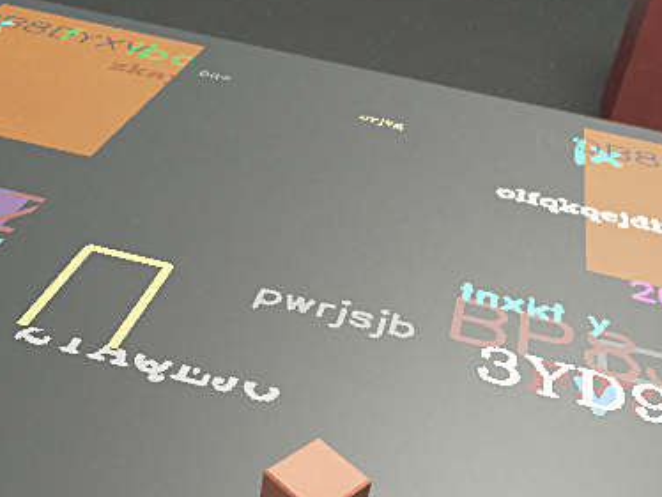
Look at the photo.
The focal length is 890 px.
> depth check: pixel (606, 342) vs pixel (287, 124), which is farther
pixel (287, 124)
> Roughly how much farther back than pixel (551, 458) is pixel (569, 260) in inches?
3.6
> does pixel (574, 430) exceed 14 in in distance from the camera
No.
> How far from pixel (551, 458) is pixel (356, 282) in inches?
3.7
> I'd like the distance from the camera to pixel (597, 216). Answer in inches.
14.6
